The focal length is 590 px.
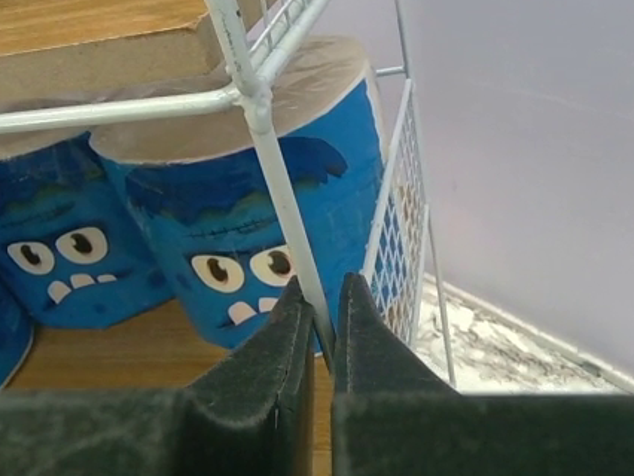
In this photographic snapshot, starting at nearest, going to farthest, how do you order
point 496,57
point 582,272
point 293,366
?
1. point 293,366
2. point 496,57
3. point 582,272

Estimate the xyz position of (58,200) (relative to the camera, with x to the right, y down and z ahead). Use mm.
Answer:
(-110, -16, 257)

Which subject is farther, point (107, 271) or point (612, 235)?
point (612, 235)

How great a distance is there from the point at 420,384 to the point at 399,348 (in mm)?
14

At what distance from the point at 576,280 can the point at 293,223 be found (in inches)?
16.80

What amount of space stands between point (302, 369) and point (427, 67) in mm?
420

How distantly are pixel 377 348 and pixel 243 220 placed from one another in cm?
12.2

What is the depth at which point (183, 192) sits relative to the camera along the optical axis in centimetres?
20.8

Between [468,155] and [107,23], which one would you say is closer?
[107,23]

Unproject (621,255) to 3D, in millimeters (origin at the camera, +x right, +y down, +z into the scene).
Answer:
(229, 13, 424)

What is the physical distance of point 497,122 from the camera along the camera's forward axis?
1.460ft

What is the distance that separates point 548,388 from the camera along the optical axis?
1.613 ft

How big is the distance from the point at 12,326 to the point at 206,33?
0.234 m

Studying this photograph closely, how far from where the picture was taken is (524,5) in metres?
0.366

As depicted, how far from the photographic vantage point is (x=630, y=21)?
32.1cm

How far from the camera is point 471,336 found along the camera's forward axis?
21.88 inches

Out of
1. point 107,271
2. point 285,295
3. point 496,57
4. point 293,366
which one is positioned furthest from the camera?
point 496,57

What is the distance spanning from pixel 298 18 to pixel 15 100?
2.15 inches

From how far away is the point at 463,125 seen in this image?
0.476 meters

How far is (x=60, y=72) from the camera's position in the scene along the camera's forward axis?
10.4 cm

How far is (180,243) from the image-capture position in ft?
0.728

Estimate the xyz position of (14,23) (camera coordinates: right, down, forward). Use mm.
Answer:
(-65, -46, 127)

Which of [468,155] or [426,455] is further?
[468,155]
